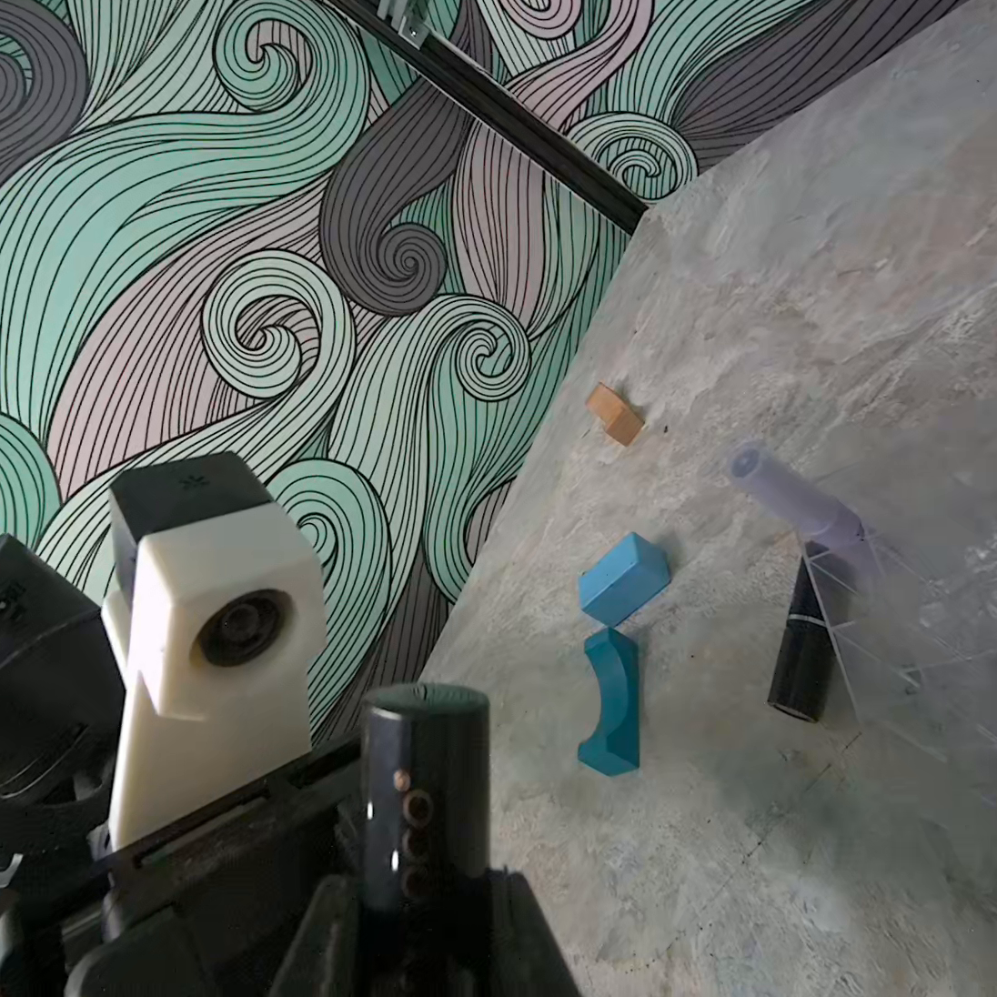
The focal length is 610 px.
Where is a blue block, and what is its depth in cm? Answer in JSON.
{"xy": [624, 572], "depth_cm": 36.9}
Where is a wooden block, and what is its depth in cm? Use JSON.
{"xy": [615, 413], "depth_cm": 47.7}
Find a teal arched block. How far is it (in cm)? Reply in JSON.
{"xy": [615, 699], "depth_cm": 34.0}
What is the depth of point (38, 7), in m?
0.629
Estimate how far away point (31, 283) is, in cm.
61.7
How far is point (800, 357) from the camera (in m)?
0.352
